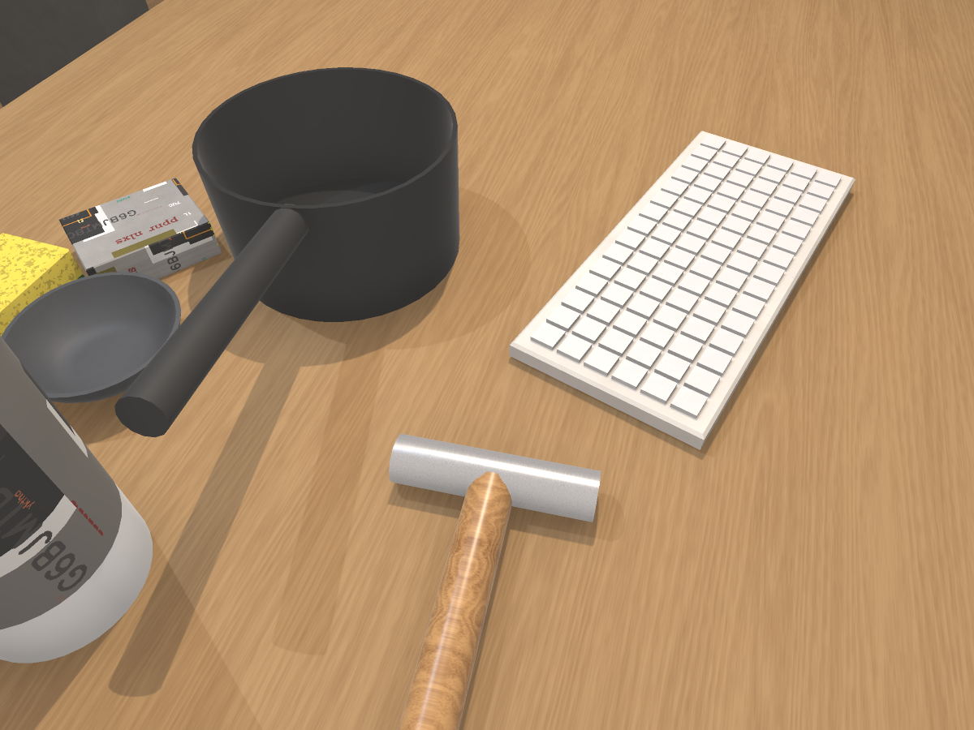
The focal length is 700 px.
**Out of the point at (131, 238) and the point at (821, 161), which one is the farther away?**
The point at (821, 161)

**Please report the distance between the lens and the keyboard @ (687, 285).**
467 mm

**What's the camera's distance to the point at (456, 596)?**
320 mm

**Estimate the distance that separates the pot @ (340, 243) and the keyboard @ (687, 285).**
228 mm

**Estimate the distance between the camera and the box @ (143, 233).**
491 mm

